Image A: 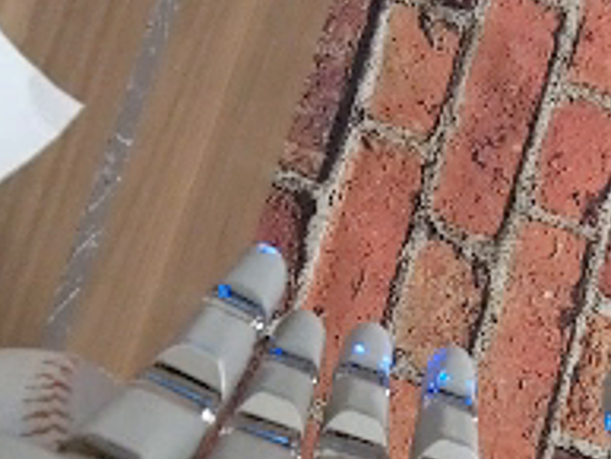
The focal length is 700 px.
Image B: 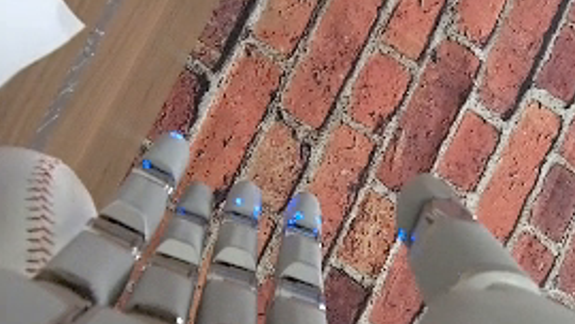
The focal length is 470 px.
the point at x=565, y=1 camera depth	0.641 m
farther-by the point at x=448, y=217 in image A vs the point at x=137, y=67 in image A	0.255 m
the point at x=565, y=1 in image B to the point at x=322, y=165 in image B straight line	0.377 m
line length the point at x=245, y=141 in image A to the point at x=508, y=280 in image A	0.216 m
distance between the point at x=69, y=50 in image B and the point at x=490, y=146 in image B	0.510 m
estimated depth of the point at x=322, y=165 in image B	0.577 m
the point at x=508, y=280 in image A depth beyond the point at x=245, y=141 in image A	0.075 m
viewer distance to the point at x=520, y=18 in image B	0.630 m
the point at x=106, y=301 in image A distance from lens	0.304 m
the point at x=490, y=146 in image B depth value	0.609 m
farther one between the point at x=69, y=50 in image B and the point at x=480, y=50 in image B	the point at x=480, y=50 in image B
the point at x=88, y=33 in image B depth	0.284 m
